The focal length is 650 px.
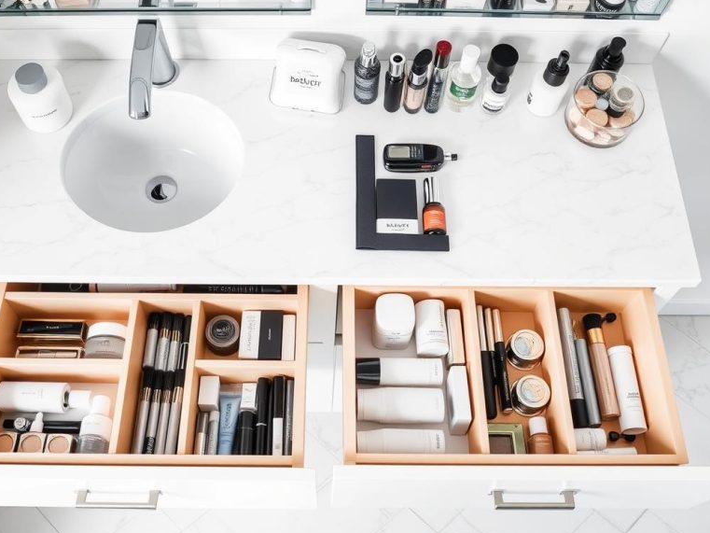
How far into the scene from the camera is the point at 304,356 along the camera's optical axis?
110cm

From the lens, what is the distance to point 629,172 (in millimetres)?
1249

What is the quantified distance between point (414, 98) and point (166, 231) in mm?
526

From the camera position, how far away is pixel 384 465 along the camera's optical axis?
101 centimetres

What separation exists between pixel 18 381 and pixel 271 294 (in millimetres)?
491

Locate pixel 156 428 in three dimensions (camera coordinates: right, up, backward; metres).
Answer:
(-0.35, -0.29, -1.13)

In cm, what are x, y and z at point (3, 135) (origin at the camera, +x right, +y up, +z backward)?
(-68, 25, -122)

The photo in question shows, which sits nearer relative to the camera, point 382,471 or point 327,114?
point 382,471

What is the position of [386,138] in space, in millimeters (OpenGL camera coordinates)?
(60, 245, -1259)

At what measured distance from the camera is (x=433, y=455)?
3.44 feet

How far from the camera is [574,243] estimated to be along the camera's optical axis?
3.86 feet

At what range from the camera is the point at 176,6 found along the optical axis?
4.08 feet

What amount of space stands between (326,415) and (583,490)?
3.25 ft

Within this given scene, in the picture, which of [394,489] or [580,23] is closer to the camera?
[394,489]

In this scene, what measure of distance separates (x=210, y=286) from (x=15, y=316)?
368 millimetres

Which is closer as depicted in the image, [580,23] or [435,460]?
[435,460]

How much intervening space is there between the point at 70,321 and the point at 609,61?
1.10m

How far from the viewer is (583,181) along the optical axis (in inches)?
48.6

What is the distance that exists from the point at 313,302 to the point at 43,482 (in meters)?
0.55

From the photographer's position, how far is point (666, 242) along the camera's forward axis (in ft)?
3.90

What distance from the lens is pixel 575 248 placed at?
117 centimetres
